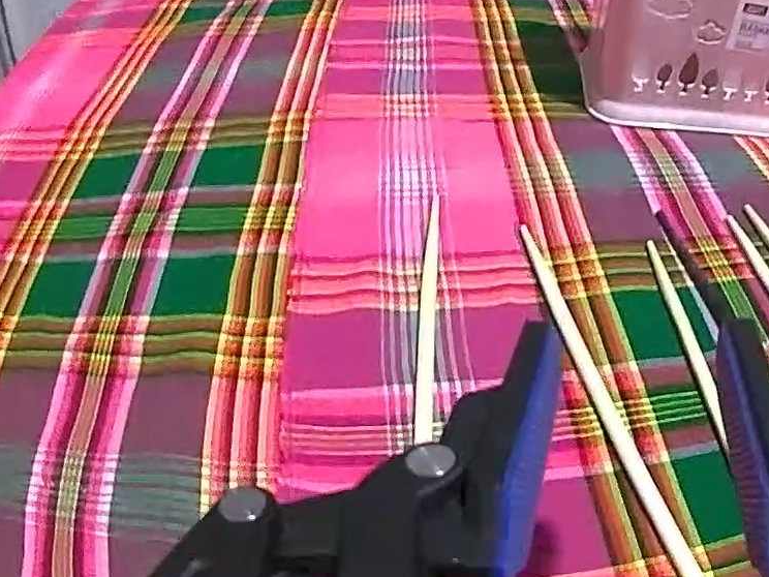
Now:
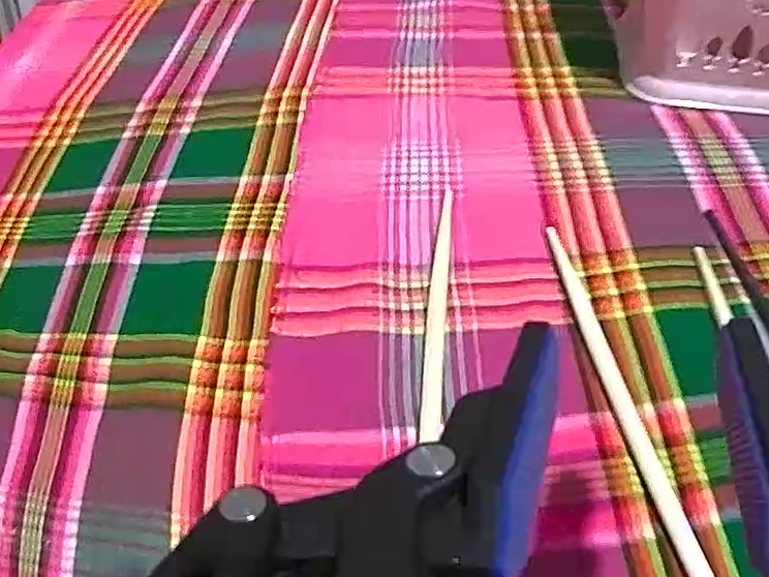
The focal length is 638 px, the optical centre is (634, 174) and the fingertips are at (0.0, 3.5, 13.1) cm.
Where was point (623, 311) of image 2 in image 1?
[585, 292]
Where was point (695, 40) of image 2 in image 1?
[647, 68]
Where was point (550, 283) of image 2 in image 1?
[524, 271]
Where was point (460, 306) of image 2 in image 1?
[448, 289]
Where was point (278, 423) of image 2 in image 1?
[296, 382]
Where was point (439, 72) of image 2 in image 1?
[424, 99]
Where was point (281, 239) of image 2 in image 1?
[293, 236]
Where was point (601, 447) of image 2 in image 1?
[567, 399]
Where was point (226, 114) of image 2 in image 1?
[238, 133]
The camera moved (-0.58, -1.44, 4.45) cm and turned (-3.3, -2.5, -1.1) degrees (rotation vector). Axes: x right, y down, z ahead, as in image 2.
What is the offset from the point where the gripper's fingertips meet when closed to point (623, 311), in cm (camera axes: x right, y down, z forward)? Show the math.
Same point in image 1: (585, 292)
Lens distortion: small
Without the rotation = (585, 292) rotated by (3.3, 2.5, 1.1) degrees = (611, 253)
Parallax in y = 253 − 311 = -58 px
Pixels from centre = 253 − 174 = 79 px
Depth = (focal length × move down − pixels from centre × move ahead) ÷ parallax = (638 × (-1.44) − 79 × 4.45) ÷ (-58) = (-918.72 − 351.55) ÷ (-58) = -1270.27 ÷ (-58) = 21.9 cm
Right of the camera = (x − centre x) × depth ÷ focal length = (623 − 634) × 21.9 ÷ 638 = -0.4 cm
Down from the camera = (y − centre y) × depth ÷ focal length = (311 − 174) × 21.9 ÷ 638 = 4.7 cm
Offset = (right, down, depth) − fingertips = (-0.4, 4.7, 21.9) − (0.0, 3.5, 13.1) = (-0.4, 1.2, 8.8) cm
If I closed now, would that point be between the fingertips? no
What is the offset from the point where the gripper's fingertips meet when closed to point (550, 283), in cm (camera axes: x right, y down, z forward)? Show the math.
Same point in image 1: (524, 271)
Lens distortion: small
Without the rotation = (524, 271) rotated by (3.3, 2.5, 1.1) degrees = (552, 231)
Parallax in y = 231 − 283 = -52 px
Pixels from centre = 231 − 174 = 57 px
Depth = (focal length × move down − pixels from centre × move ahead) ÷ parallax = (638 × (-1.44) − 57 × 4.45) ÷ (-52) = (-918.72 − 253.65) ÷ (-52) = -1172.37 ÷ (-52) = 22.5 cm
Right of the camera = (x − centre x) × depth ÷ focal length = (550 − 634) × 22.5 ÷ 638 = -3.0 cm
Down from the camera = (y − centre y) × depth ÷ focal length = (283 − 174) × 22.5 ÷ 638 = 3.8 cm
Offset = (right, down, depth) − fingertips = (-3.0, 3.8, 22.5) − (0.0, 3.5, 13.1) = (-3.0, 0.3, 9.4) cm
If I closed now, would that point be between the fingertips? no
